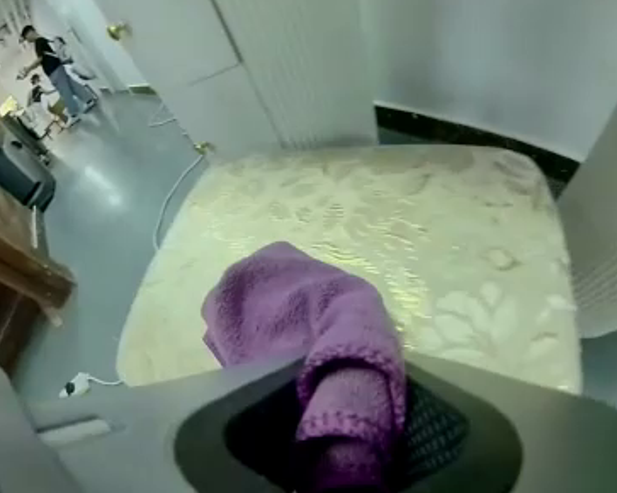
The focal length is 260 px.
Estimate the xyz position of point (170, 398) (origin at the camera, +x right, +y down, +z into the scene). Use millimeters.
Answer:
(-40, 44, 67)

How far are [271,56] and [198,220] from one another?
0.225m

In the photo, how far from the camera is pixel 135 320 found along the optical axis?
20.3 centimetres

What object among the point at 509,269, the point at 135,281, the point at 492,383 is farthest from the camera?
the point at 135,281

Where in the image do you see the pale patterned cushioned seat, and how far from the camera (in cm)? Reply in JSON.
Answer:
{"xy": [444, 235], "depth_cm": 14.5}

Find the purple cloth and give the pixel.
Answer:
[318, 340]

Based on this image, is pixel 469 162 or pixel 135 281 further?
pixel 135 281

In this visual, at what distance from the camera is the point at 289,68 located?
30.0cm

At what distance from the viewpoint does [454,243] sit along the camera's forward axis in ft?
0.461

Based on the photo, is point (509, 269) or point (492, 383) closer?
point (492, 383)

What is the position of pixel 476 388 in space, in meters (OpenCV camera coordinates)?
(0.049, 0.045, 0.064)

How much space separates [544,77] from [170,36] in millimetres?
722

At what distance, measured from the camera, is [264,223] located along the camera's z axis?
0.200 meters

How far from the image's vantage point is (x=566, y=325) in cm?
10.0

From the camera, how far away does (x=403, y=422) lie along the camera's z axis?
7.4 cm

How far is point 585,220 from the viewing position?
243mm

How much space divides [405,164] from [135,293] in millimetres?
954

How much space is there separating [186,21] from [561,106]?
763 millimetres

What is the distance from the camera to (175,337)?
0.178 m
